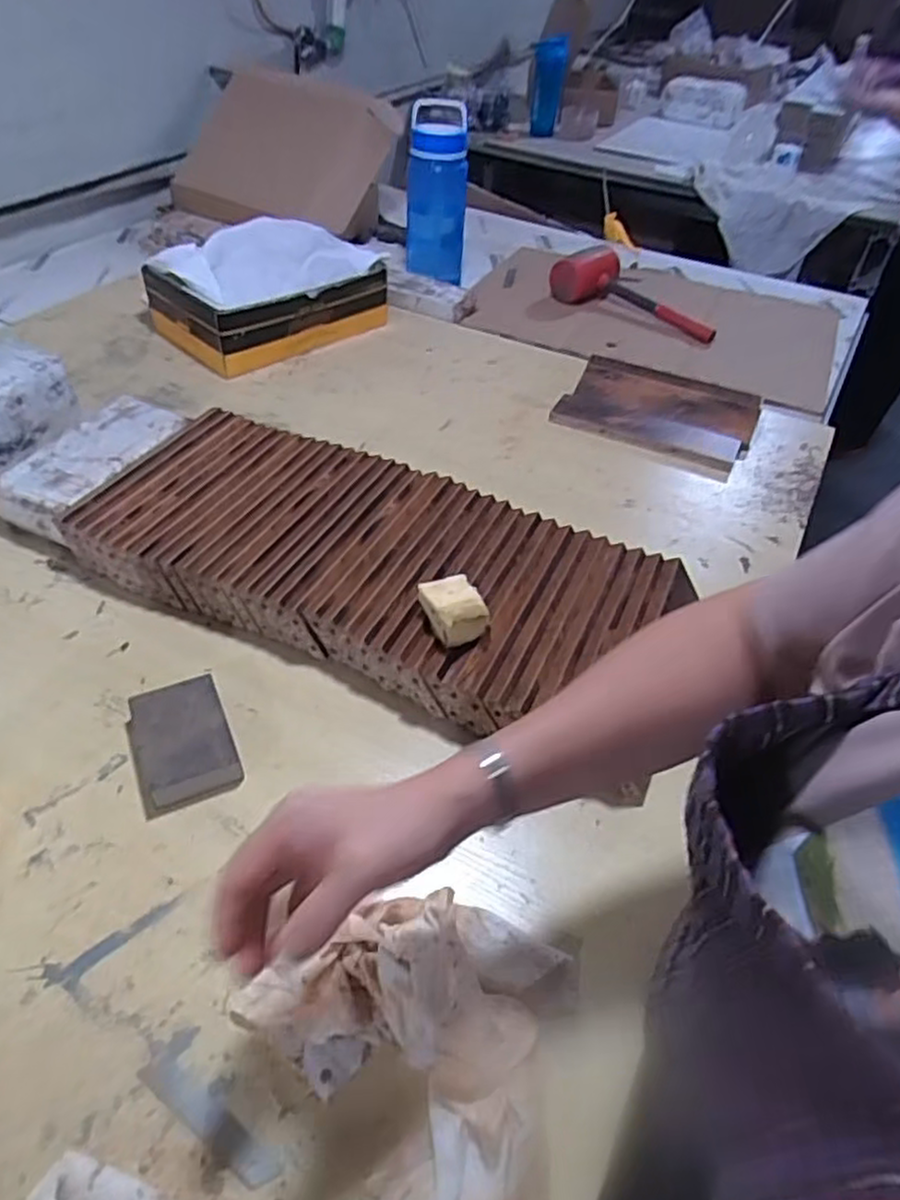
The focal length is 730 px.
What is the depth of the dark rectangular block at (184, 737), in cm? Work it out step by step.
Edge pixels: (161, 687), (199, 801)
Actual span ~ 9.7 cm
Apparent span = sqrt((199 - 161)**2 + (801 - 687)**2) = 120 px
Depth = focal length * actual span / apparent span = 730 * 9.7 / 120 = 59.0 cm
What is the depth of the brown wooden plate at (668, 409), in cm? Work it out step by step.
Edge pixels: (561, 396), (749, 444)
Actual span ~ 26.4 cm
Apparent span = sqrt((749 - 561)**2 + (444 - 396)**2) = 194 px
Depth = focal length * actual span / apparent span = 730 * 26.4 / 194 = 99.3 cm
